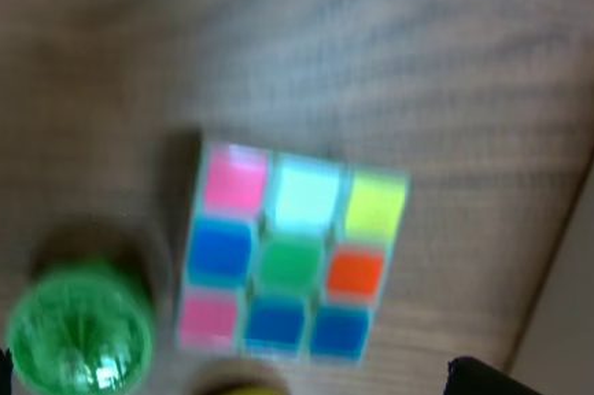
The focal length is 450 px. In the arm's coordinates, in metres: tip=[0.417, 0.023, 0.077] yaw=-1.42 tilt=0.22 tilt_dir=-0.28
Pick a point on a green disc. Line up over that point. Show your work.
Green disc: pixel (81, 331)
Going straight down, the gripper lands at: (218, 313)
Error right in the picture ≈ -0.045 m
Error up in the picture ≈ -0.023 m
Picture right, in the arm's axes = (cos(yaw), sin(yaw)) = (cos(-1.42), sin(-1.42)) = (0.150, -0.989)
Picture up, in the arm's axes = (-sin(yaw), cos(yaw)) = (0.989, 0.150)
Move = error right × picture right + error up × picture up = -0.045 × (0.150, -0.989) + (-0.023) × (0.989, 0.150) = (-0.029, 0.041) m
New position = tip + move = (0.417, 0.023) + (-0.029, 0.041) = (0.388, 0.064) m
Distance to move = √((-0.029)² + 0.041²) = 0.050 m
Lined up before the move (within 0.02 m)? 0.050 ≥ 0.02, so no
